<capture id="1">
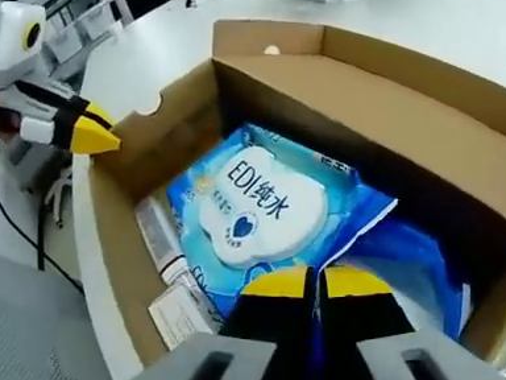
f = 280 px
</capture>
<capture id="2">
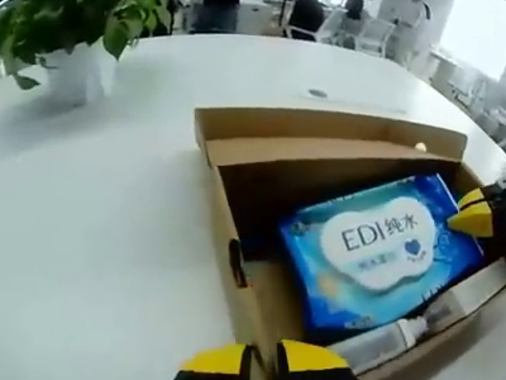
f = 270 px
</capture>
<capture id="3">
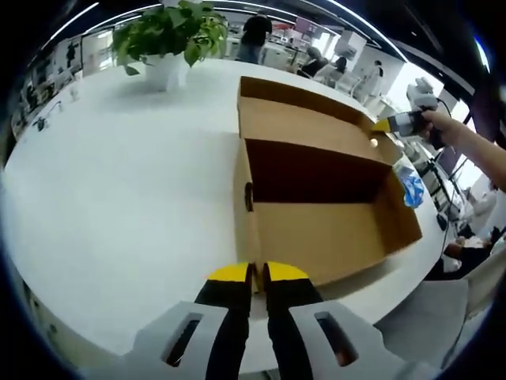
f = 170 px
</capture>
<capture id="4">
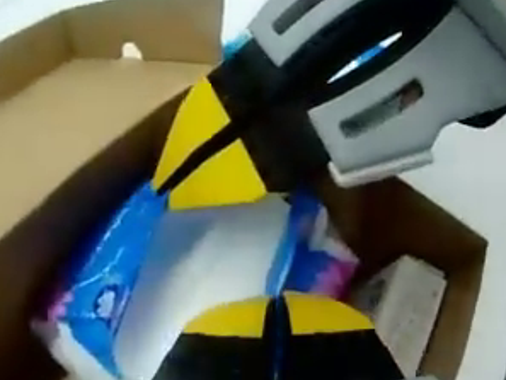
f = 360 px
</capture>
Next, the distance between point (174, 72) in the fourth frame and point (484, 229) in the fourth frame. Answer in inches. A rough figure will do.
Roughly 11 inches.

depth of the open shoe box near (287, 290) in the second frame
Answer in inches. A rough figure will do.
Looks like 8 inches.

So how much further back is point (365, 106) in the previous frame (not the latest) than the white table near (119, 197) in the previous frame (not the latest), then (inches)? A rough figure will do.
Close to 107 inches.

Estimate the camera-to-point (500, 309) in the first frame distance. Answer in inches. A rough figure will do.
Roughly 3 inches.

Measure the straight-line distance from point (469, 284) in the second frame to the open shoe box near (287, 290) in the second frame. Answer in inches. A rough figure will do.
I get 6 inches.

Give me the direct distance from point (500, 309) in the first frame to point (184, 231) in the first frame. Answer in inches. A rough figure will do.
Somewhere around 8 inches.

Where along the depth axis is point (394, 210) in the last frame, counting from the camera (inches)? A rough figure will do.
I'd say 6 inches.

